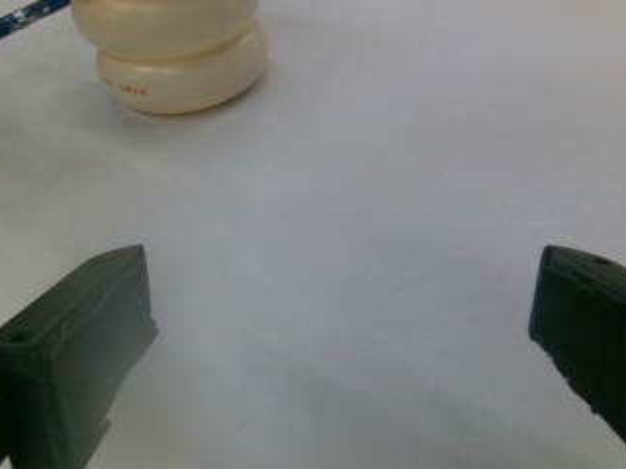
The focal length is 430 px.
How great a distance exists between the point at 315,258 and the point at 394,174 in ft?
0.196

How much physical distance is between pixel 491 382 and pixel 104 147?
0.213 metres

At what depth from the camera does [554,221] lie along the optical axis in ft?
0.559

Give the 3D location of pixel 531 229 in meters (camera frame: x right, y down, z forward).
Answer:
(0.085, -0.002, 0.168)

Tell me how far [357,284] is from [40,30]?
37.2cm

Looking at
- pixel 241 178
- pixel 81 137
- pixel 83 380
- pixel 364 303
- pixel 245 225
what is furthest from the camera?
pixel 81 137

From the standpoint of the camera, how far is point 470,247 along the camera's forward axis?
164mm

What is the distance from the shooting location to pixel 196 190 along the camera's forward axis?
0.197 metres

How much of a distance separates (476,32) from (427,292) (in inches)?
8.75

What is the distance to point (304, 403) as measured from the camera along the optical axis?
0.127 meters

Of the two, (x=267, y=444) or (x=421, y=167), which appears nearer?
(x=267, y=444)

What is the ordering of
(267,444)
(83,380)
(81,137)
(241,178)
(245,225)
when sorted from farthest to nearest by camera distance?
(81,137)
(241,178)
(245,225)
(267,444)
(83,380)

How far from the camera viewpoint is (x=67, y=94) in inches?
10.64

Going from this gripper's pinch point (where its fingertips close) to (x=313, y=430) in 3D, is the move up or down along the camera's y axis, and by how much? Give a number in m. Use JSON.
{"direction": "down", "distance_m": 0.050}

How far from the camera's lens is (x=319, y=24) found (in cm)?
31.7

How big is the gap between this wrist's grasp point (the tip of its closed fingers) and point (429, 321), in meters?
0.051

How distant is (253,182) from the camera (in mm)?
198

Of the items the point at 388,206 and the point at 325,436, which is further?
the point at 388,206

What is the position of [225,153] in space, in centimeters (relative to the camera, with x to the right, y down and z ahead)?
(-4.4, -4.1, 21.5)

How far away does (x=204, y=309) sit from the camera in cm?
15.2

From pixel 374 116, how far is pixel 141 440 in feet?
0.603

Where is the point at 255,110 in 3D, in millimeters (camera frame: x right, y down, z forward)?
(-33, -71, 241)

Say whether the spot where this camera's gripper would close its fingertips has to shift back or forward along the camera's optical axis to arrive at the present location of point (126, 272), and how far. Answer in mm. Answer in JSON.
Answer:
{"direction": "back", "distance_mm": 33}

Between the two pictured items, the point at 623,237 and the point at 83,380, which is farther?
the point at 623,237

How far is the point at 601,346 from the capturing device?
0.075 metres

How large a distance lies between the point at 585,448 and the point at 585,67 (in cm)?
22.1

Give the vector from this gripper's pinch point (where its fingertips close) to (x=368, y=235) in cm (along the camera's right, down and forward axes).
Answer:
(1.7, -0.6, 5.8)
